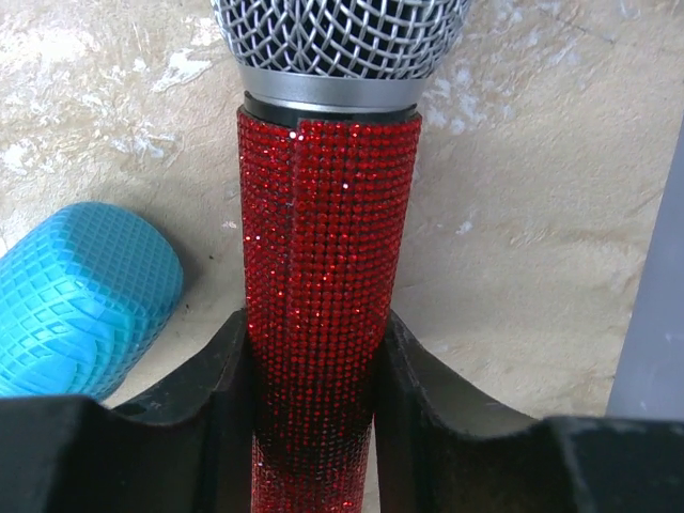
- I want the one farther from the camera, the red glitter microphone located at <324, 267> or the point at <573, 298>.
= point at <573, 298>
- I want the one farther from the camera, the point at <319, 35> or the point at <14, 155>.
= point at <14, 155>
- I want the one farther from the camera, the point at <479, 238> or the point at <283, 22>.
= point at <479, 238>
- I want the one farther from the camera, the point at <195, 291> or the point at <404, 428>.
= point at <195, 291>
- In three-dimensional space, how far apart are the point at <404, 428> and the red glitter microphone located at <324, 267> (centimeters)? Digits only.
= 3.3
